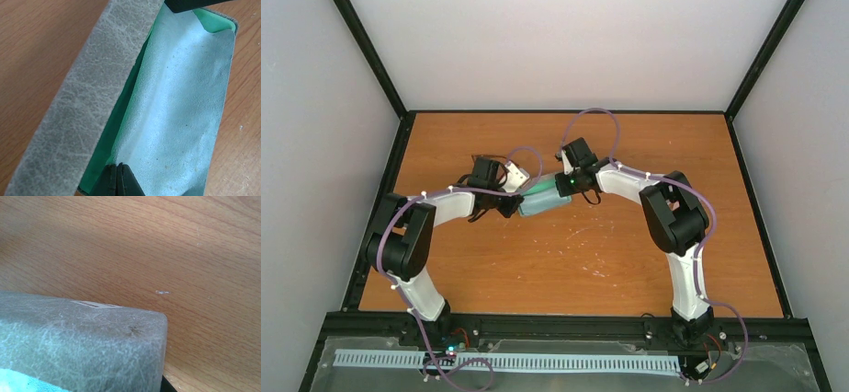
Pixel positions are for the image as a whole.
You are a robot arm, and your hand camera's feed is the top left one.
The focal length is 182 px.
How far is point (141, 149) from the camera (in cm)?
11.6
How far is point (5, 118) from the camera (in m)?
0.132
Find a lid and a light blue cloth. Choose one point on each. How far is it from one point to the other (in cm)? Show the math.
Lid: at (83, 104), depth ≈ 5.3 cm
Light blue cloth: at (180, 113), depth ≈ 12.6 cm
Offset in the image plane ≈ 5.5 cm
Depth offset = 12.6 - 5.3 = 7.3 cm
Total distance = √(offset in the image plane² + depth offset²) = √(5.5² + 7.3²) = 9.1 cm
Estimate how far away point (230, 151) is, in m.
0.133
